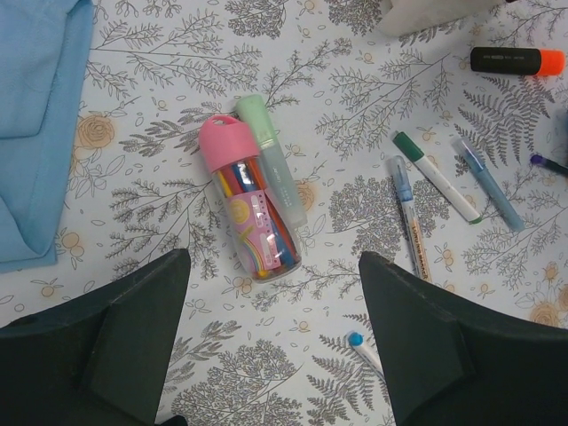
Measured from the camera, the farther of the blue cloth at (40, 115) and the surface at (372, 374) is the surface at (372, 374).
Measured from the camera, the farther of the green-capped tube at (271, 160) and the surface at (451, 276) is the surface at (451, 276).
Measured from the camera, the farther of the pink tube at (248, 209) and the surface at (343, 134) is the surface at (343, 134).
